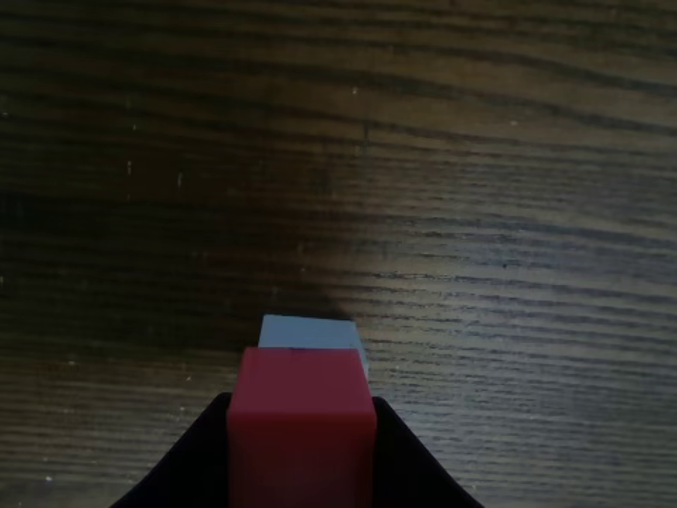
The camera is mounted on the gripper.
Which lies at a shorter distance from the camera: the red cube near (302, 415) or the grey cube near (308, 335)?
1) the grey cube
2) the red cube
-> 2
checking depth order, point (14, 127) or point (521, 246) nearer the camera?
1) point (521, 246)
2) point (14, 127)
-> 2
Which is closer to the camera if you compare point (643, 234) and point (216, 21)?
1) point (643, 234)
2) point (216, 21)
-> 2
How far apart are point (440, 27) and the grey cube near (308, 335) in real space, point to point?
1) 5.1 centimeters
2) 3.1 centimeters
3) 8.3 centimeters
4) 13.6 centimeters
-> 3
